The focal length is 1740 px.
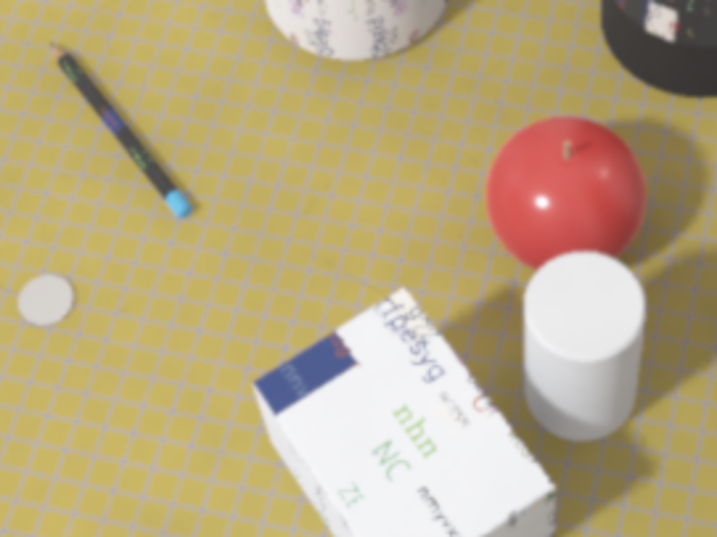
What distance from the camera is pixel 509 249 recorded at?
69.7 cm

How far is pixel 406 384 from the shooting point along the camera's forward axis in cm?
63.7

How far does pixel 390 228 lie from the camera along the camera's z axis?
2.418 ft

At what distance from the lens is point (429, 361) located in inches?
25.24

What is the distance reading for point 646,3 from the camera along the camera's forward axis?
0.71 meters

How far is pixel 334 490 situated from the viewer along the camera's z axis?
0.62 metres

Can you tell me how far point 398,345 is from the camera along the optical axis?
0.65 m

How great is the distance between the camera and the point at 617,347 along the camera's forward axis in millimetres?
619

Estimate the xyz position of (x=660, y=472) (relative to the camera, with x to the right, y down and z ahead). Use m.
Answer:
(0.117, 0.079, 0.677)

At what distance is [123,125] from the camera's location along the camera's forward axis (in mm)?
764
